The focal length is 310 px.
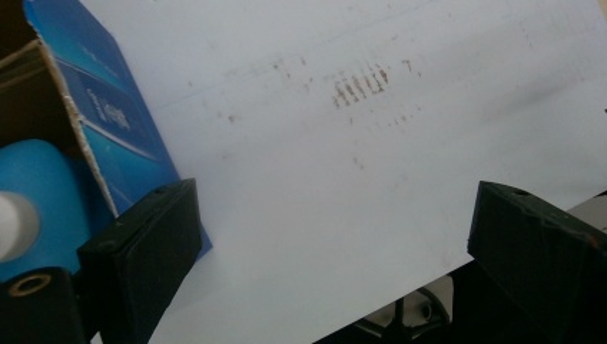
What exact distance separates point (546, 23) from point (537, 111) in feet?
0.368

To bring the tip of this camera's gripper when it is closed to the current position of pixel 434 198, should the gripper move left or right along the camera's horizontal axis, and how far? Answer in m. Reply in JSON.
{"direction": "right", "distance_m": 0.143}

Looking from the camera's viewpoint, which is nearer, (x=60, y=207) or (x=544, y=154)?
(x=60, y=207)

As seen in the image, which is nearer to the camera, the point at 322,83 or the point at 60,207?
the point at 60,207

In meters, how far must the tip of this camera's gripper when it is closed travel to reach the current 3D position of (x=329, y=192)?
0.234

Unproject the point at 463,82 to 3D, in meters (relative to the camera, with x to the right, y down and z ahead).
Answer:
(0.192, -0.108, 0.372)

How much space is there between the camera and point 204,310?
32.6 centimetres

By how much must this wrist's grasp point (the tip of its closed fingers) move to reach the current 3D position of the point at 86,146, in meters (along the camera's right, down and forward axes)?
(-0.125, -0.021, 0.050)

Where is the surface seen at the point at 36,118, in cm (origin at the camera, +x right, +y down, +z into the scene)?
(-19.2, -3.9, 22.1)

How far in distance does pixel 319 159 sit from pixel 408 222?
12.6 cm

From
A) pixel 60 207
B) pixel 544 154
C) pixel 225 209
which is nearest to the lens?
pixel 60 207

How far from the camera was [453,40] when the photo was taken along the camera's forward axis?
1.222ft

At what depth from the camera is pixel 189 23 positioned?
33.6cm

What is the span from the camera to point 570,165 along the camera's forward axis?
0.384 meters

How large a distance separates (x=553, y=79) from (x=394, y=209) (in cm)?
26.4

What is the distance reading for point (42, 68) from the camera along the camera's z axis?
17.7 cm

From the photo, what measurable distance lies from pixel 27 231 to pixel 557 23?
1.816ft

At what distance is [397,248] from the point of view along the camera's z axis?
35.3 cm

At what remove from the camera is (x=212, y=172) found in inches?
13.02

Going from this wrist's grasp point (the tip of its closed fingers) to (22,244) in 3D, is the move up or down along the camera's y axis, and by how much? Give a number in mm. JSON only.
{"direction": "down", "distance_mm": 25}

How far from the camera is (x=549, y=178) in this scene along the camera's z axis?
0.380 m

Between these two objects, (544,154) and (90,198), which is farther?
(544,154)

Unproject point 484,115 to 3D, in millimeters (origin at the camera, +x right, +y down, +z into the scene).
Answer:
(218, -69, 373)

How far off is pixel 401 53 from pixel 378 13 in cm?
5.4

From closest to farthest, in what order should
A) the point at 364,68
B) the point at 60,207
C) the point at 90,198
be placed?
the point at 60,207 < the point at 90,198 < the point at 364,68

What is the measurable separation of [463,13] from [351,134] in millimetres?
207

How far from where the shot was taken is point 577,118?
0.387m
